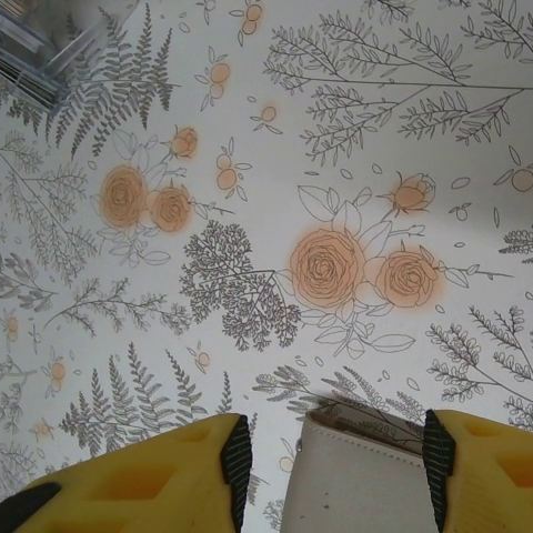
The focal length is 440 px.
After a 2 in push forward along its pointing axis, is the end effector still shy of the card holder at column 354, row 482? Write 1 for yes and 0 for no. 1
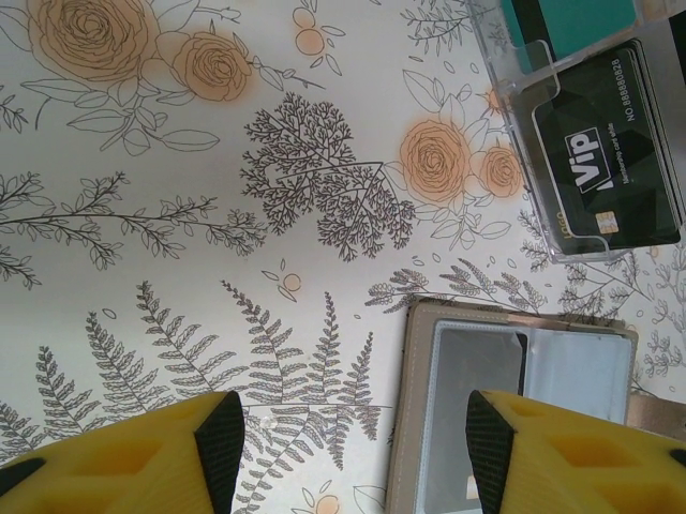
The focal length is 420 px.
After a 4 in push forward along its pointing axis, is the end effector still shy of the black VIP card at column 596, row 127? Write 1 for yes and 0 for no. 1
